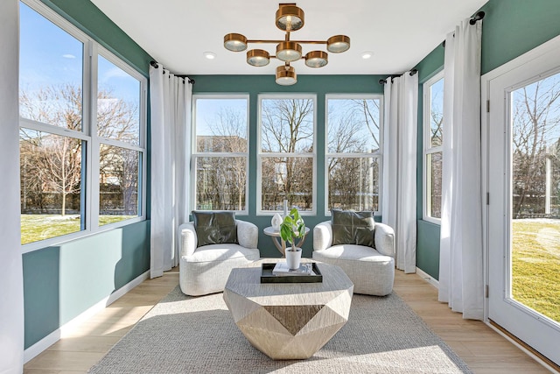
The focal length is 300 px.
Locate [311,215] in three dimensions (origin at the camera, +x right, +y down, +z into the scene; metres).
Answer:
(0.46, 0.42, 4.39)

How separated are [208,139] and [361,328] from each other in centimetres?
328

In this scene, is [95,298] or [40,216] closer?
[40,216]

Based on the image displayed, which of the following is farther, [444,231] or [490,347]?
[444,231]

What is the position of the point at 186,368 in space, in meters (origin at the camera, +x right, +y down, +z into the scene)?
(-0.58, 1.13, 1.89)

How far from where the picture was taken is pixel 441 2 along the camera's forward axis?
2.56 meters

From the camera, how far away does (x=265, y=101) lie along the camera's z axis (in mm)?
4465

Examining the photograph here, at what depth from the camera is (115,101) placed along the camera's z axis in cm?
325

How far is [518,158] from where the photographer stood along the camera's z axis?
2.29 metres

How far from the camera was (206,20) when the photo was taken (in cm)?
290

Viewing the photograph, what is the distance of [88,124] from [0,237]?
139 centimetres

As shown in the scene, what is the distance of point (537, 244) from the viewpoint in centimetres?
213

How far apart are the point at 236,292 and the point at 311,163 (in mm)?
2824

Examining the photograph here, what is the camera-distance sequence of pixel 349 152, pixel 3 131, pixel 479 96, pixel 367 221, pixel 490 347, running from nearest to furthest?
1. pixel 3 131
2. pixel 490 347
3. pixel 479 96
4. pixel 367 221
5. pixel 349 152

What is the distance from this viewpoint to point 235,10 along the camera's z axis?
2.72m

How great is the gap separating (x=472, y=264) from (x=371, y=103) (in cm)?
266

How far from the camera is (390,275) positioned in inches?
119

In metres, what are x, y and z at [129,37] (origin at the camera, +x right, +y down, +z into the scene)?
(-1.64, -1.63, 3.29)

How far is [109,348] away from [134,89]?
281 cm

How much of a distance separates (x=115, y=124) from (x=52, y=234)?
4.40 feet

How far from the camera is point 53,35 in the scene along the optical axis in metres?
2.40

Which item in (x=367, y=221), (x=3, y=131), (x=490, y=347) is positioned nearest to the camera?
(x=3, y=131)

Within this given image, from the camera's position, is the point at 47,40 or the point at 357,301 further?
the point at 357,301
